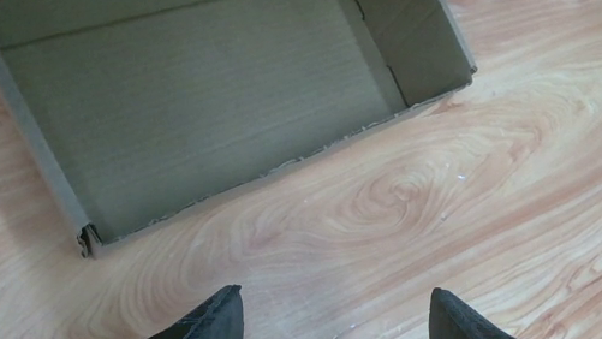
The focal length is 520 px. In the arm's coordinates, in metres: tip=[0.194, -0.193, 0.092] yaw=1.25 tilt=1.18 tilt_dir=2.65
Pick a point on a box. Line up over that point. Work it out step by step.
Box: pixel (190, 61)
Where the gripper would land: (257, 324)
Offset right in the picture ≈ -0.038 m
Offset up in the picture ≈ 0.116 m
Picture right, in the arm's axes = (cos(yaw), sin(yaw)) = (cos(1.25), sin(1.25)) = (0.315, 0.949)
Picture up, in the arm's axes = (-sin(yaw), cos(yaw)) = (-0.949, 0.315)
Move = offset right * picture right + offset up * picture up = -0.038 * (0.315, 0.949) + 0.116 * (-0.949, 0.315) = (-0.122, 0.000) m
New position = tip + move = (0.194, -0.193) + (-0.122, 0.000) = (0.072, -0.193) m
Distance to move = sqrt((-0.122)^2 + 0.000^2) = 0.122 m
Lined up to begin with (within 0.02 m)? 0.122 >= 0.02, so no
